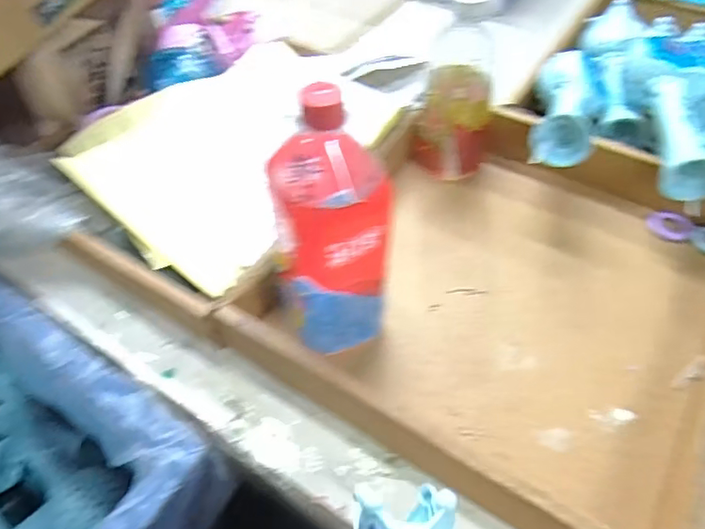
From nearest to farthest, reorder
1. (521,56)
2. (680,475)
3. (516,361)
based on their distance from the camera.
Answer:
(680,475) → (516,361) → (521,56)

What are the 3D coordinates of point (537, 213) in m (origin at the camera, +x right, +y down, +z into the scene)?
(0.191, -0.053, 0.577)

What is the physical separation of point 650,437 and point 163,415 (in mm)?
362

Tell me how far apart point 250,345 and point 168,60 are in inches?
15.74

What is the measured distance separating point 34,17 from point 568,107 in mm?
509

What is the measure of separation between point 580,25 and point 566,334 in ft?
1.498

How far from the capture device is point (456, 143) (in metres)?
0.569

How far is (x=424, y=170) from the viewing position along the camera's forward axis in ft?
2.050

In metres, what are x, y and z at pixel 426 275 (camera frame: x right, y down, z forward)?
(0.069, 0.010, 0.515)

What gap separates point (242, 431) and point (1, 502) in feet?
1.247

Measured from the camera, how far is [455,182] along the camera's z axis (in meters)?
0.611

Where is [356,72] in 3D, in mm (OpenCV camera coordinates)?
(4, -219, 632)

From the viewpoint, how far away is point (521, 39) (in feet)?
2.603

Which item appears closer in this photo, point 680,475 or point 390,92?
point 680,475

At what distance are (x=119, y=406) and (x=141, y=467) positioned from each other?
5.4cm

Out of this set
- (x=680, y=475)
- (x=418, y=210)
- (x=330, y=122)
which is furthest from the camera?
(x=418, y=210)

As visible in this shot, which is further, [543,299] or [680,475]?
[543,299]

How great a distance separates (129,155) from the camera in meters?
0.533

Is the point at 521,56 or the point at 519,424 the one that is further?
the point at 521,56

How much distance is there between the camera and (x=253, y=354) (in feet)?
1.422

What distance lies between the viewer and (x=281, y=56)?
0.666m

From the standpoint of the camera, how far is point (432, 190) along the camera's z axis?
60.4cm

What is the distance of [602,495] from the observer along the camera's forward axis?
15.21 inches
